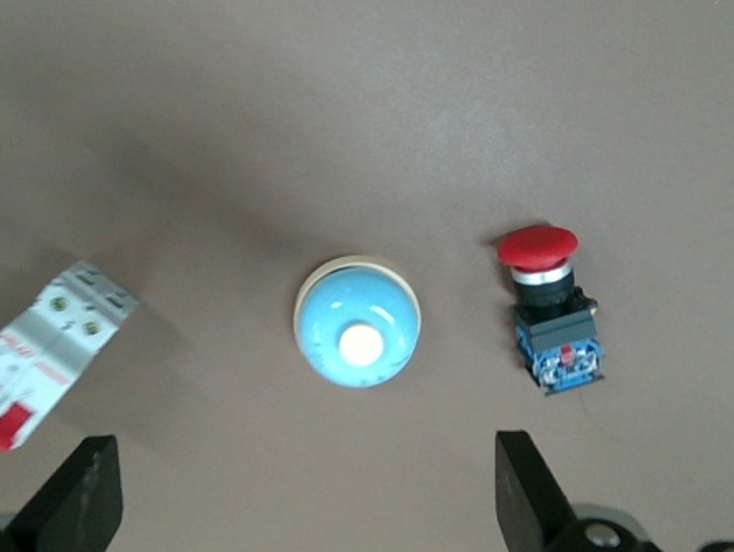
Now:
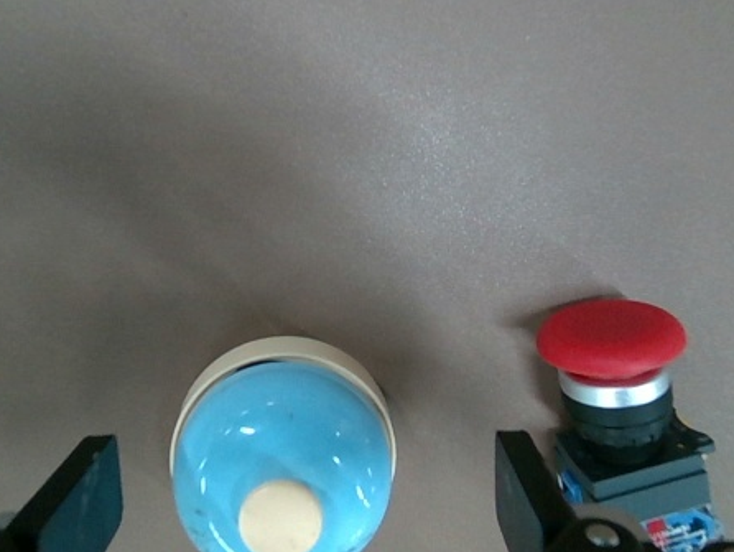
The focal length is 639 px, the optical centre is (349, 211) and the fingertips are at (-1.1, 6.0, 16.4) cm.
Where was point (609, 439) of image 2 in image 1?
[538, 302]
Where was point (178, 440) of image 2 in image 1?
[300, 312]
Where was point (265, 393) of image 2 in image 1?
[347, 284]
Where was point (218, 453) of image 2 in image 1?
[325, 315]
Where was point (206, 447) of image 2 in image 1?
[318, 312]
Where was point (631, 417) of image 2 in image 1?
[549, 288]
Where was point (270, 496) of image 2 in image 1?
[355, 332]
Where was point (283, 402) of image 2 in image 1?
[358, 289]
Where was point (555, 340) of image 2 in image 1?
[508, 250]
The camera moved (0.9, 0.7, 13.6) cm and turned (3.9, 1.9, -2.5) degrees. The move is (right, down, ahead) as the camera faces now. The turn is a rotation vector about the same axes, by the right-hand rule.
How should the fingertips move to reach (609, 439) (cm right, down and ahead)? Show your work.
Same point in image 1: (538, 302)
Lens distortion: small
Corrected for the turn = (538, 302) rotated by (-3.9, -1.9, 2.5) degrees = (512, 354)
Shift in x = 512 - 609 = -97 px
Pixels from centre = 512 - 349 = 163 px
Depth = (focal length × move right - pixels from centre × move ahead) / shift = (639 × 0.9 - 163 × 13.6) / (-97) = (575.1 - 2216.8) / (-97) = -1641.7 / (-97) = 16.9 cm
Right of the camera = (x - centre x) × depth / focal length = (609 - 349) × 16.9 / 639 = 6.9 cm
Down from the camera = (y - centre y) × depth / focal length = (439 - 211) × 16.9 / 639 = 6.0 cm
From the fingertips = (right, down, depth) - fingertips = (6.9, 6.0, 16.9) - (-1.1, 6.0, 16.4) = (8.0, 0.0, 0.5) cm
Between the fingers? no
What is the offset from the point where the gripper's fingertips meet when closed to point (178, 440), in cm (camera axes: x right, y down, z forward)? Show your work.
Same point in image 1: (300, 312)
Lens distortion: small
Corrected for the turn = (300, 312) rotated by (-3.9, -1.9, 2.5) degrees = (272, 355)
Shift in x = 272 - 178 = 94 px
Pixels from centre = 272 - 349 = -77 px
Depth = (focal length × move right - pixels from centre × move ahead) / shift = (639 × 0.9 - (-77) × 13.6) / 94 = (575.1 - (-1047.2)) / 94 = 1622.3 / 94 = 17.3 cm
Right of the camera = (x - centre x) × depth / focal length = (178 - 349) × 17.3 / 639 = -4.6 cm
Down from the camera = (y - centre y) × depth / focal length = (440 - 211) × 17.3 / 639 = 6.2 cm
From the fingertips = (right, down, depth) - fingertips = (-4.6, 6.2, 17.3) - (-1.1, 6.0, 16.4) = (-3.5, 0.2, 0.9) cm
Between the fingers? maybe
